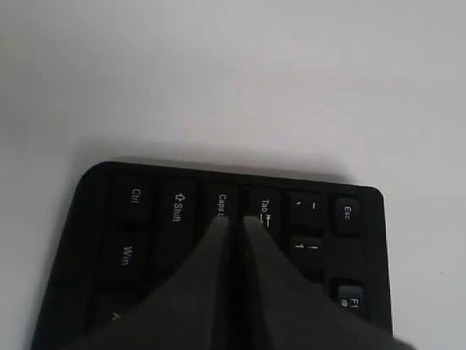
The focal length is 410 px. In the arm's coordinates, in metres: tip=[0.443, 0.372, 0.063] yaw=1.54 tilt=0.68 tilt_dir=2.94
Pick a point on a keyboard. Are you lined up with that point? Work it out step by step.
Keyboard: pixel (138, 219)
Spot straight below the gripper: (208, 275)
Gap right in the picture ≈ -0.032 m
Gap up in the picture ≈ 0.022 m
Picture right, in the arm's axes = (cos(yaw), sin(yaw)) = (cos(1.54), sin(1.54)) = (0.031, 1.000)
Picture up, in the arm's axes = (-sin(yaw), cos(yaw)) = (-1.000, 0.031)
Move = gap right · picture right + gap up · picture up = -0.032 · (0.031, 1.000) + 0.022 · (-1.000, 0.031) = (-0.023, -0.031) m
Target = tip + move = (0.443, 0.372) + (-0.023, -0.031) = (0.420, 0.341) m
Length of the move = √((-0.023)² + (-0.031)²) = 0.039 m
Lined up (within 0.02 m)? 0.039 ≥ 0.02, so no
